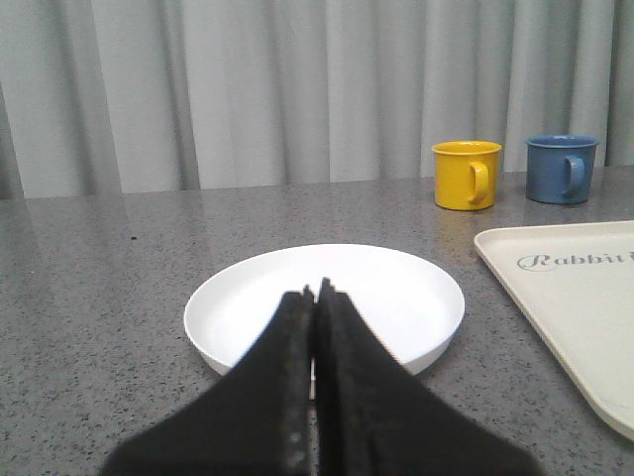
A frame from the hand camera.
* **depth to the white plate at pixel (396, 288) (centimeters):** 37.1
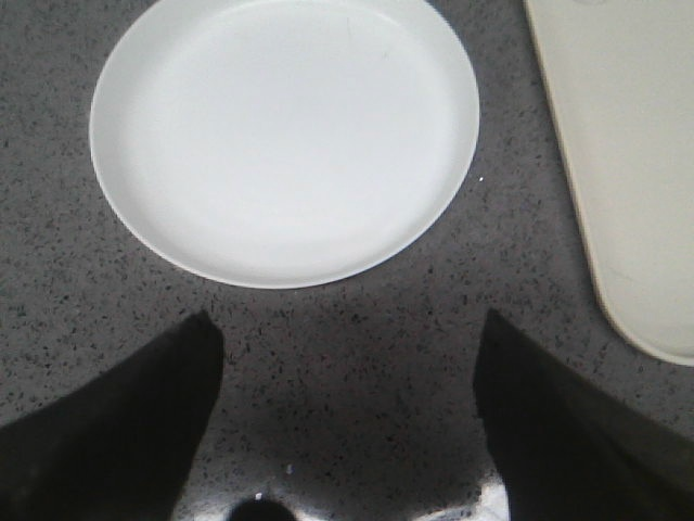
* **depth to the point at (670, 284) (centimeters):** 23.3
